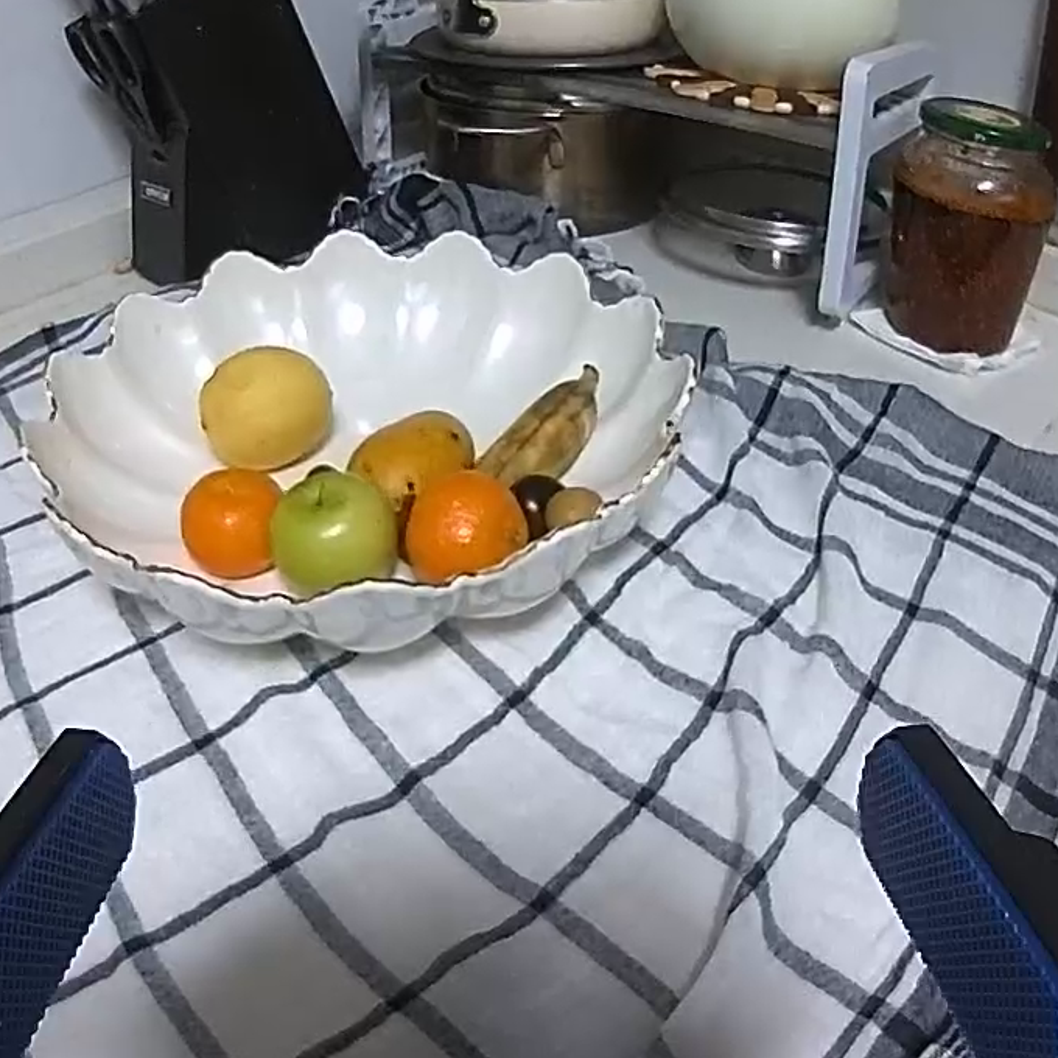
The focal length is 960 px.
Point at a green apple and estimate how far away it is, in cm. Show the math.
Location: (335, 531)
Edge pixels: (269, 543), (395, 514)
Size in the image = sqrt((395 - 269)**2 + (543 - 514)**2) = 129 px
Real size ~ 4.9 cm
Depth = focal length * real size / size in the image = 960 * 4.9 / 129 = 36.5 cm
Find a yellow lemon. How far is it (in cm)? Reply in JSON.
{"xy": [265, 406], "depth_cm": 41.3}
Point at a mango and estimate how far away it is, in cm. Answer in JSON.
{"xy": [413, 453], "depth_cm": 38.8}
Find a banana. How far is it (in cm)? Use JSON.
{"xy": [545, 427], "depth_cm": 41.0}
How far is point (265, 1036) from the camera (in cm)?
22.9
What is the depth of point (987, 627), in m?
0.352
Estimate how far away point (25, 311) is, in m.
0.623
